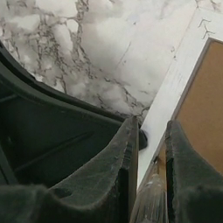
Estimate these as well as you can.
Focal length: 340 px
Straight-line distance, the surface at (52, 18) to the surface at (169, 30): 12.7 centimeters.
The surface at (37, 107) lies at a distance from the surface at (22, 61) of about 15.4 centimeters.
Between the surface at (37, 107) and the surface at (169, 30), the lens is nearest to the surface at (37, 107).
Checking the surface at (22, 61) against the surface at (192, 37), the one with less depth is the surface at (192, 37).
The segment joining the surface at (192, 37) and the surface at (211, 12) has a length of 2.3 centimeters.
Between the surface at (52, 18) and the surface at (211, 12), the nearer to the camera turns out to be the surface at (211, 12).
